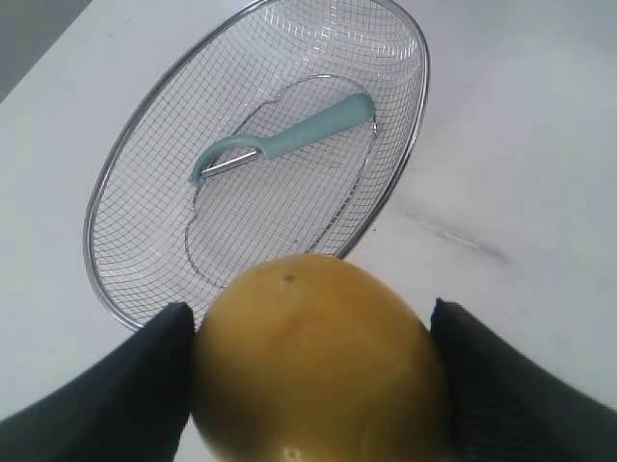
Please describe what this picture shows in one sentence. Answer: A rounded yellow-orange object sits between two dark gripper fingers, in front of a wire mesh basket with a teal-handled tool in it, on a whitish surface.
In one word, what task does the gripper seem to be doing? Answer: Moving
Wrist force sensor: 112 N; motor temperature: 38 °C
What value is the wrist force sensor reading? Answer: The wrist force sensor reads 112 N.
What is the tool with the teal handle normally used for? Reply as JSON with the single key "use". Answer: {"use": "peeling fruit or vegetables"}
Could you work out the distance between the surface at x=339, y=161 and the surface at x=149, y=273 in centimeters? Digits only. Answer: 17.8
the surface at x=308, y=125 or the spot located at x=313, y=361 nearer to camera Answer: spot located at x=313, y=361
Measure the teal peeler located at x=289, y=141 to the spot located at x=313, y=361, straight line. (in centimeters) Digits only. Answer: 32.1
